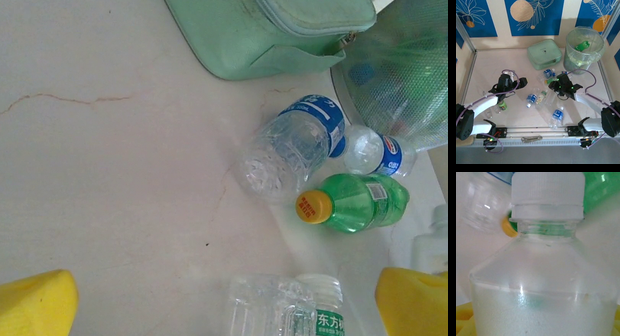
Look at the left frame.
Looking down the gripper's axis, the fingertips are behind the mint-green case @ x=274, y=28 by 20 centimetres.
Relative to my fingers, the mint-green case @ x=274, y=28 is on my right.
